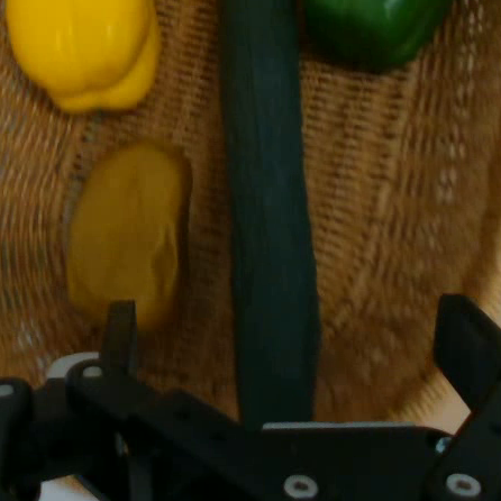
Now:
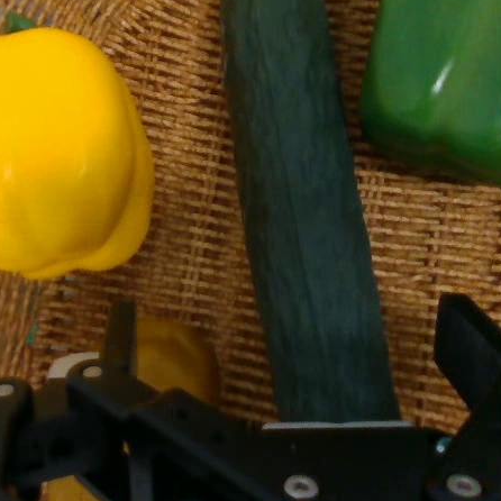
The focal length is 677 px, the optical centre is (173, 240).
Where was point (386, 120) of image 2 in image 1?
[319, 5]
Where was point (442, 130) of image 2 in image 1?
[352, 9]
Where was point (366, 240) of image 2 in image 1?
[300, 88]
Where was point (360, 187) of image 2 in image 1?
[304, 73]
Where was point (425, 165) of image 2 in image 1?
[346, 52]
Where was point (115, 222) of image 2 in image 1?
[132, 63]
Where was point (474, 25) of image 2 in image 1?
out of view
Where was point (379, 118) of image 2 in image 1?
[315, 5]
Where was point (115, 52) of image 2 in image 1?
out of view
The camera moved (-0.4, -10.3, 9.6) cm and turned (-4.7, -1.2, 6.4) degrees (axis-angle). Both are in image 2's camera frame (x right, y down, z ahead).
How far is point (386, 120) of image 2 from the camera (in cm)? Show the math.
In image 1: (319, 5)
Lens distortion: small
Without the rotation = (319, 5) rotated by (4.7, 1.2, -6.4) degrees = (308, -77)
Parallax in y = -77 - 120 = -197 px
Pixels from centre = -77 - 240 = -317 px
Depth = (focal length × move down - pixels from centre × move ahead) / parallax = (677 × (-10.3) - (-317) × 9.6) / (-197) = (-6973.1 - (-3043.2)) / (-197) = -3929.9 / (-197) = 19.9 cm
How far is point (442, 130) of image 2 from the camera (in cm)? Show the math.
In image 1: (352, 9)
Lens distortion: small
Without the rotation = (352, 9) rotated by (4.7, 1.2, -6.4) degrees = (342, -77)
Parallax in y = -77 - 130 = -207 px
Pixels from centre = -77 - 240 = -317 px
Depth = (focal length × move down - pixels from centre × move ahead) / parallax = (677 × (-10.3) - (-317) × 9.6) / (-207) = (-6973.1 - (-3043.2)) / (-207) = -3929.9 / (-207) = 19.0 cm
